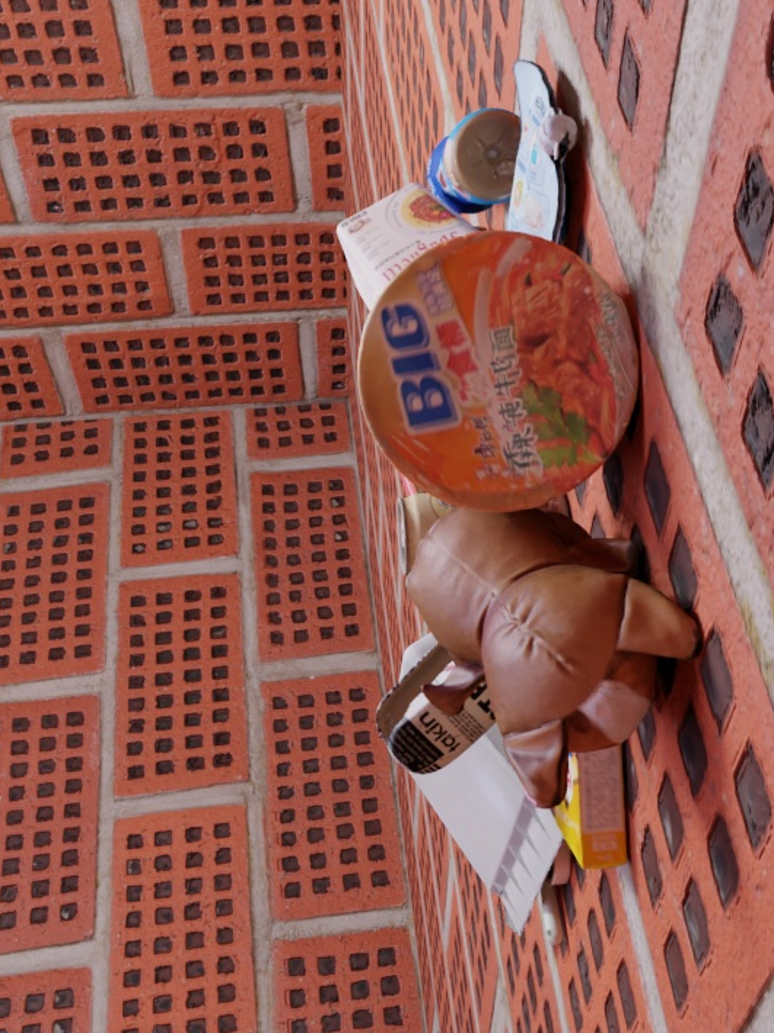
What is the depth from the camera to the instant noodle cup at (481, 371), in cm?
76.6
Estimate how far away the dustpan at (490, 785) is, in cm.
112.6
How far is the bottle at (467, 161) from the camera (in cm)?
102.0
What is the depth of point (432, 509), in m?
0.909
